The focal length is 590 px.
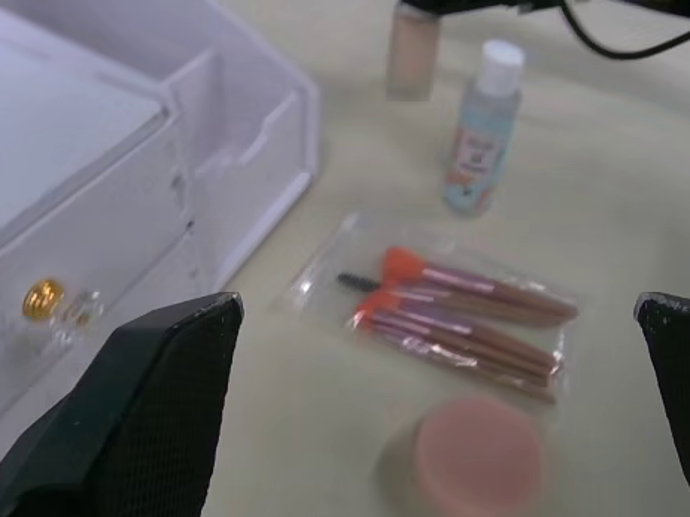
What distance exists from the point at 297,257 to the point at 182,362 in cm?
26.8

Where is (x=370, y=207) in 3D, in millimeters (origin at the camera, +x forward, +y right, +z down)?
(375, 16, -32)

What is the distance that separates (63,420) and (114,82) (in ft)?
0.638

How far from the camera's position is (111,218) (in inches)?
8.02

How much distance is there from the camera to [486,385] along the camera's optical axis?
28.1 cm

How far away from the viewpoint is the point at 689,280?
0.337 m

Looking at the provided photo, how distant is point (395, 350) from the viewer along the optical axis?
297 mm

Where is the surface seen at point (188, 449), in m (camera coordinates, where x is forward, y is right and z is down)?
(0.076, -0.020, 0.024)

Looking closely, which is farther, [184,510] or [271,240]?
[271,240]

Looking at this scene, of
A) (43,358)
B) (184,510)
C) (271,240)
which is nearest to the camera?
(184,510)

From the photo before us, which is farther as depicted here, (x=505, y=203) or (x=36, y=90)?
(x=505, y=203)

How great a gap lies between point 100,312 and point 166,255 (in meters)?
0.036

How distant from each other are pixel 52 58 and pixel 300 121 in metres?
0.131

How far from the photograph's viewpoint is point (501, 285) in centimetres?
32.5

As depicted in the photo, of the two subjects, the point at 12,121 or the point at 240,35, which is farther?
the point at 240,35

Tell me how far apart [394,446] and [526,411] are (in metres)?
0.066

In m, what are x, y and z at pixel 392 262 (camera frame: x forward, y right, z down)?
(0.332, 0.027, 0.003)

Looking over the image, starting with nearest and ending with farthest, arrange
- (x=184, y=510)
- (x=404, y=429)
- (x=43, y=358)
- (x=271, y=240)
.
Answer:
1. (x=184, y=510)
2. (x=43, y=358)
3. (x=404, y=429)
4. (x=271, y=240)

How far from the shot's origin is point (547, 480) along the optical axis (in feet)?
0.808

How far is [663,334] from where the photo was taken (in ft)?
0.287

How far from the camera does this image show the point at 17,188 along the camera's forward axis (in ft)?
0.624

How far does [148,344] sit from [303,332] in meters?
0.233

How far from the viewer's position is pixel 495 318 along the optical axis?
0.311m
